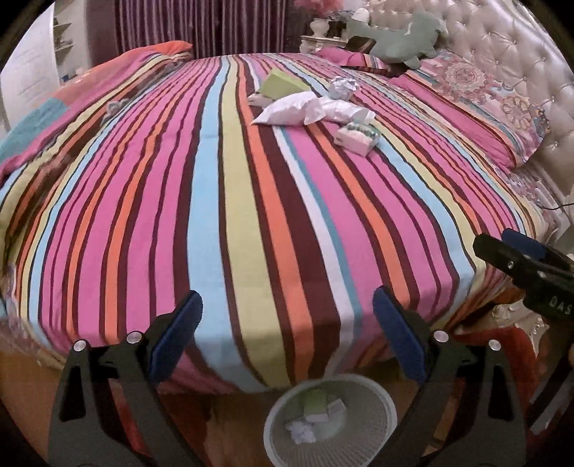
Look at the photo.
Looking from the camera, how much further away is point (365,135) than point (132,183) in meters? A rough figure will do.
By about 0.05 m.
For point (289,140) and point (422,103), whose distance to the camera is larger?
Point (422,103) is further away.
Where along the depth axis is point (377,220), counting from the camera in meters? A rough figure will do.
Maybe 0.21 m.
